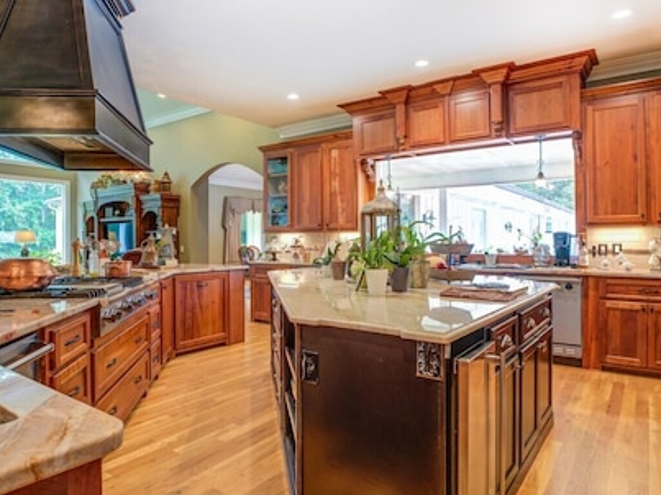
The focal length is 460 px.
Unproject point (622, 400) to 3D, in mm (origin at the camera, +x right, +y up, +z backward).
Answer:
(2119, -1123, -3315)

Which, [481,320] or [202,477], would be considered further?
[202,477]

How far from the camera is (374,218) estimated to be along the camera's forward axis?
2.90 m

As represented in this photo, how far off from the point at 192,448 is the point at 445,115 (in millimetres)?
4017

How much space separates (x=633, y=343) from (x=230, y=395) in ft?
11.1

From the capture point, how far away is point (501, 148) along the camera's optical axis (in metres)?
5.19

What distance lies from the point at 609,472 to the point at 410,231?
5.19 ft

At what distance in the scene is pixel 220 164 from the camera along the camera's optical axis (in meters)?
7.88

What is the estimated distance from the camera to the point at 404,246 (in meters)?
2.67

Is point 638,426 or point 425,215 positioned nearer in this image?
point 638,426

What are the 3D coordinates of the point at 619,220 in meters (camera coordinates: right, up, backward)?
(2.59, 0.23, -4.24)

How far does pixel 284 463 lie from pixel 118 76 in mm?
2590

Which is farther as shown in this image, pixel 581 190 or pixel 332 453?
pixel 581 190

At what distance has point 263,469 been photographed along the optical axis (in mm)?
2322

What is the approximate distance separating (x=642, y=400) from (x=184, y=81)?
5.03m

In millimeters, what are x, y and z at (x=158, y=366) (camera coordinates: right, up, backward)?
(-1478, -1026, -3883)

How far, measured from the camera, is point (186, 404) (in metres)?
3.26

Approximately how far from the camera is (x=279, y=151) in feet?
21.8

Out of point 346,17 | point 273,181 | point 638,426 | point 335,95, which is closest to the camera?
point 638,426

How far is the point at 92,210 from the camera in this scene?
990 cm

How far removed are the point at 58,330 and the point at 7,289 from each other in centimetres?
58

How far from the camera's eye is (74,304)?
2229 mm

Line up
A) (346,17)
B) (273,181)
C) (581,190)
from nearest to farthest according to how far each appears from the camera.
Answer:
1. (346,17)
2. (581,190)
3. (273,181)
